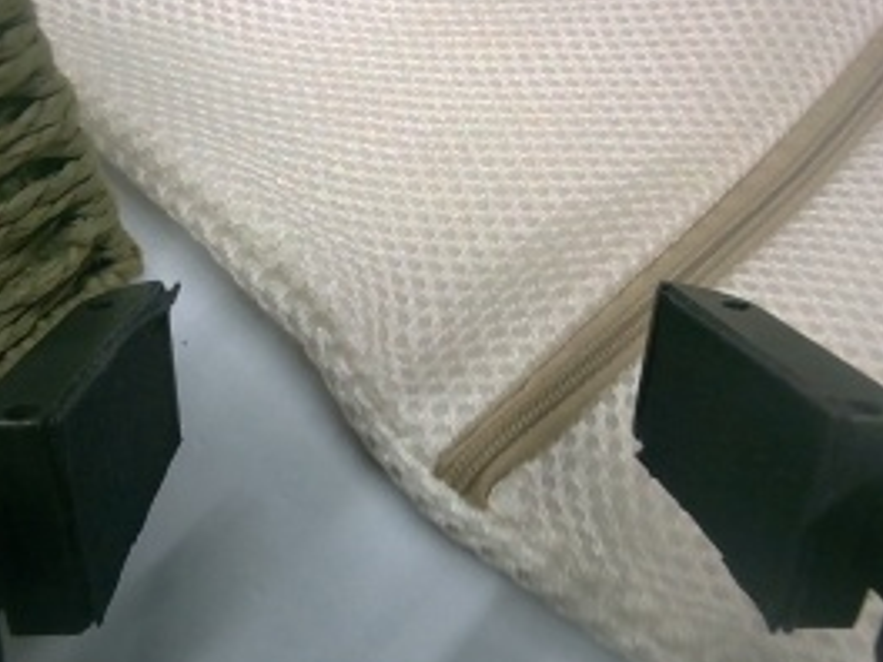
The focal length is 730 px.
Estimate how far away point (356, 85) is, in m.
0.16
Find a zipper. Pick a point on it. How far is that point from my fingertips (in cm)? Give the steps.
Where the fingertips would meet: pixel (396, 333), depth ≈ 10.8 cm
Zipper: pixel (550, 399), depth ≈ 11.9 cm
Forward = object depth − fingertip depth = 11.9 − 10.8 = 1.1 cm
Right of the fingertips ≈ 2.6 cm
Down from the fingertips ≈ 1.0 cm
Straight-line distance = √(forward² + right² + down²) = √(1.1² + 2.6² + 1.0²) = 3.0 cm
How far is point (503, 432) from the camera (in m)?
0.12
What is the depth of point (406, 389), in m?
0.12
